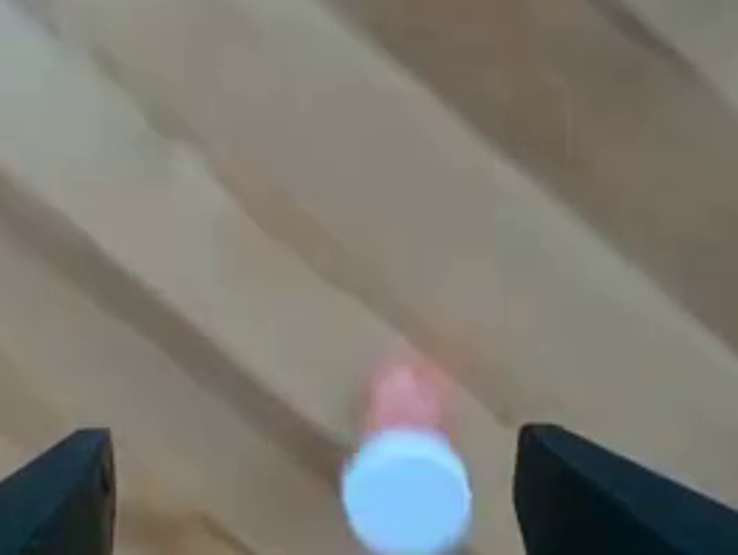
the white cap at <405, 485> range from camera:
207 millimeters
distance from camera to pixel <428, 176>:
247 millimeters
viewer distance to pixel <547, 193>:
248 millimeters
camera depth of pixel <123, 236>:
253 millimeters
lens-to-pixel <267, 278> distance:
255 millimeters
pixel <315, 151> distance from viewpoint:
245 millimeters
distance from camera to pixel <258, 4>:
235 millimeters
